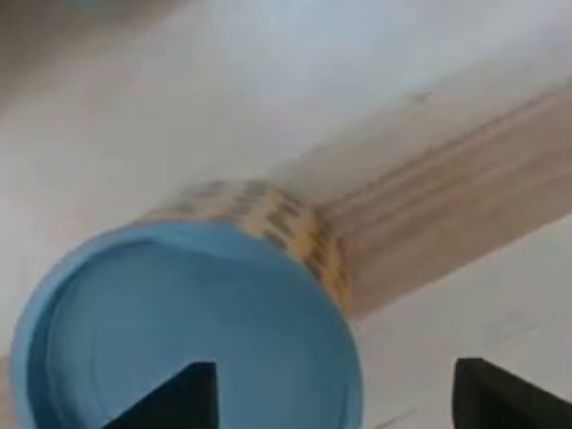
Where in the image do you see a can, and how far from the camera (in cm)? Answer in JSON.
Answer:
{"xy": [267, 350], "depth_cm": 12.2}

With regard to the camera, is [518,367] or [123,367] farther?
[518,367]

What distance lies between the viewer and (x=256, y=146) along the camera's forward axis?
0.550ft

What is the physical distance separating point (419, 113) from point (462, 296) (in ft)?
0.153

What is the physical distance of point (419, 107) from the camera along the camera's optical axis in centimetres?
16.3

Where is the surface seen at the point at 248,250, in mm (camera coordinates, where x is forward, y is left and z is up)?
(113, 6, -6)

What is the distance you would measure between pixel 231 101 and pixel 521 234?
0.078m

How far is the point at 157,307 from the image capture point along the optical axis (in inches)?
4.88

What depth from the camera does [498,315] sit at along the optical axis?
169mm

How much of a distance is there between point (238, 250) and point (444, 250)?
2.86 inches

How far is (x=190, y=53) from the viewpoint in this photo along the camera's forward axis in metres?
0.165

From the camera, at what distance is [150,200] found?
172mm

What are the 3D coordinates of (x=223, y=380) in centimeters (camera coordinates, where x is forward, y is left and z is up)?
(12.5, 1.2, -3.1)

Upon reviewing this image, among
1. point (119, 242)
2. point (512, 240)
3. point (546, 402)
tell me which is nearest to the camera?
point (546, 402)

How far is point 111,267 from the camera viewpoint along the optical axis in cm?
12.2

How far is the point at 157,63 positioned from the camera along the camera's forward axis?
16.6 cm

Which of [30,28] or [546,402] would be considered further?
[30,28]
